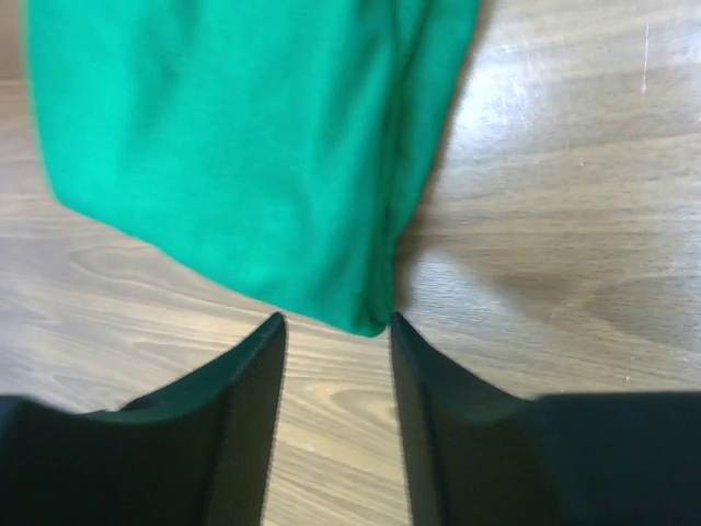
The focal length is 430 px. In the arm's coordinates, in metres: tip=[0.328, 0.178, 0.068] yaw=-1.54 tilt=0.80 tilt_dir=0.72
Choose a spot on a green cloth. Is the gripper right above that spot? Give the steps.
Green cloth: pixel (256, 137)
Where the gripper would land: (384, 293)
Offset right in the image: about -0.055 m
Offset up in the image: about 0.062 m
Image right, in the arm's axes = (cos(yaw), sin(yaw)) = (cos(-1.54), sin(-1.54)) = (0.031, -1.000)
Image up, in the arm's axes = (-sin(yaw), cos(yaw)) = (1.000, 0.031)
Move = offset right * image right + offset up * image up = -0.055 * (0.031, -1.000) + 0.062 * (1.000, 0.031) = (0.060, 0.057) m
Target = tip + move = (0.328, 0.178) + (0.060, 0.057) = (0.388, 0.235) m
Distance to move = sqrt(0.060^2 + 0.057^2) = 0.083 m
Lined up (within 0.02 m)? 0.083 >= 0.02, so no
